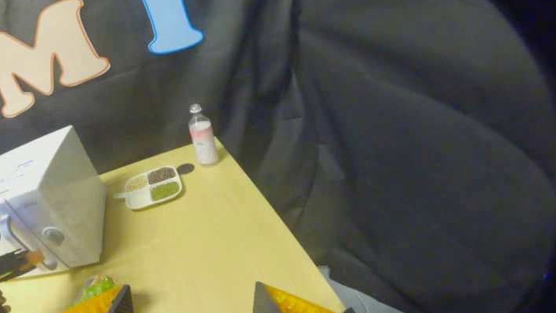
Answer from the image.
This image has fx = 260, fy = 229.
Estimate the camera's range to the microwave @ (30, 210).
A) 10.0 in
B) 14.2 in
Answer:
A
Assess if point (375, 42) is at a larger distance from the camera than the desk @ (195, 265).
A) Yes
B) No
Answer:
A
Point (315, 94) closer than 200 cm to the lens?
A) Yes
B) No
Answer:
A
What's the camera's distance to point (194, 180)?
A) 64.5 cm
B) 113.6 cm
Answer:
A
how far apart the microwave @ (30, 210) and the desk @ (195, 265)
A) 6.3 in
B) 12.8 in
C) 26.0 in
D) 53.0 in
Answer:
B
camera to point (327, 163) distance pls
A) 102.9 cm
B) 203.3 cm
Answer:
A
